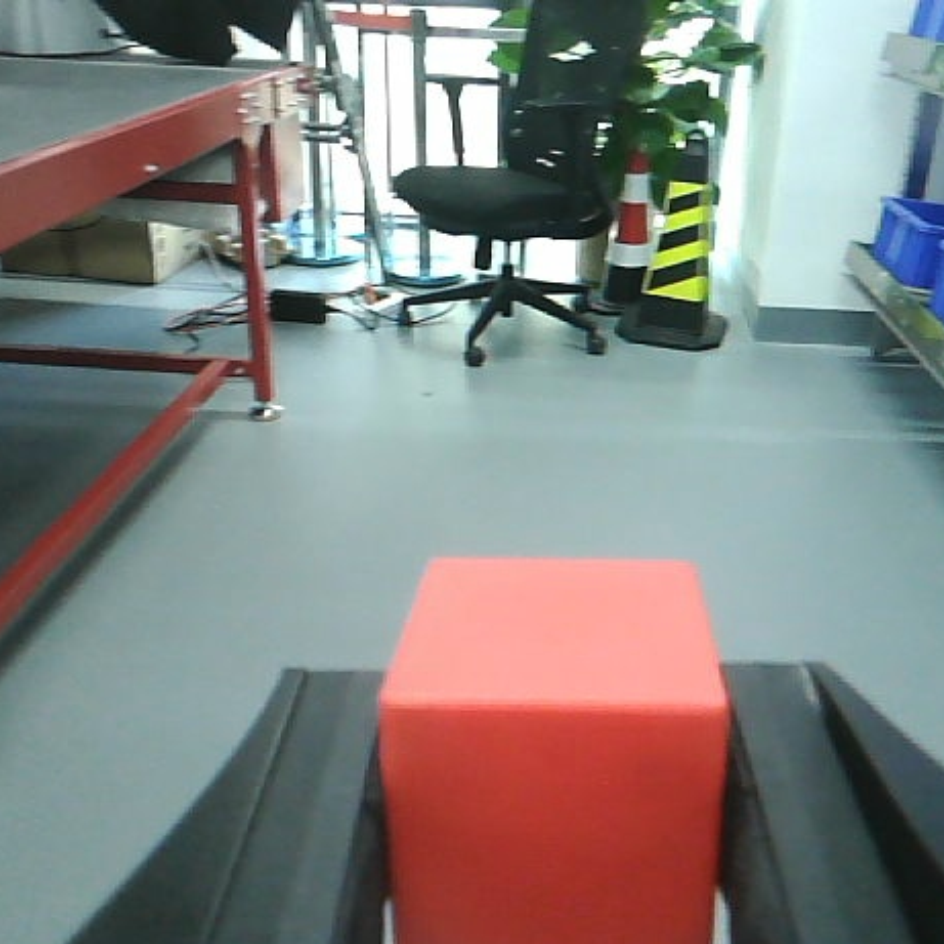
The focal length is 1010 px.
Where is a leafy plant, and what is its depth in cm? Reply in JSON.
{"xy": [695, 46], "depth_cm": 343.0}
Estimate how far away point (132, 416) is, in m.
2.503
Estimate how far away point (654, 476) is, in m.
2.317
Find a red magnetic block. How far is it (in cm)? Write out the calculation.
Pixel: (553, 705)
Opposite edges: (382, 761), (724, 771)
Apparent size = sqrt((724 - 382)^2 + (771 - 761)^2) = 342 px
True size: about 3.2 cm
Distance = focal length * true size / apparent size = 1010 * 3.2 / 342 = 9.5 cm
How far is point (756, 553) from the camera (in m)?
2.022
